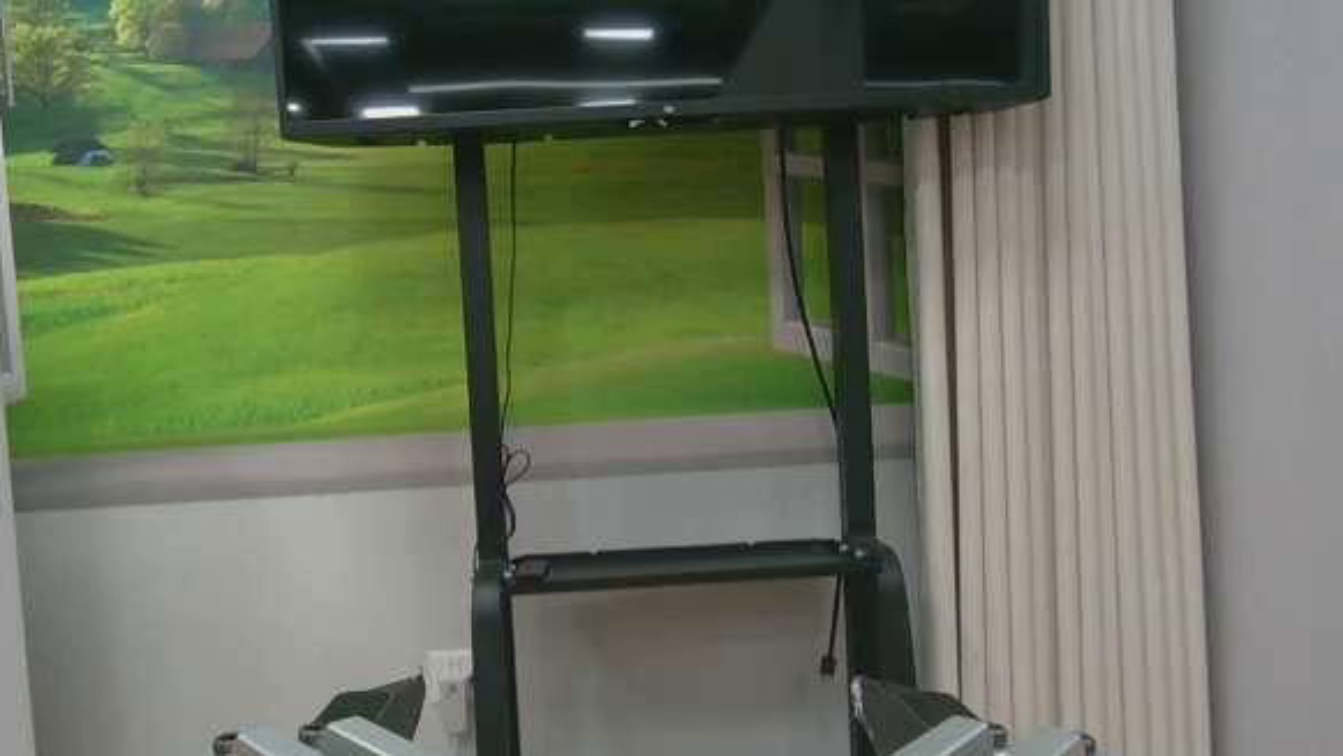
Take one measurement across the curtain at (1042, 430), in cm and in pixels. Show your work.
True size ~ 36.6 cm
Opposite edges: (916, 437), (1193, 423)
Size in pixels = sqrt((1193 - 916)**2 + (437 - 423)**2) = 277 px
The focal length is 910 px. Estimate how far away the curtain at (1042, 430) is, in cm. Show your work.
Distance = focal length * true size / size in pixels = 910 * 36.6 / 277 = 120.2 cm
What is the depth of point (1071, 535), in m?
1.221
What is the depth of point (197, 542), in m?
1.405
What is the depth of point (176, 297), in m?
1.377
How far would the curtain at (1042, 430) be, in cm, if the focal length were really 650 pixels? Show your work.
Distance = focal length * true size / size in pixels = 650 * 36.6 / 277 = 85.9 cm
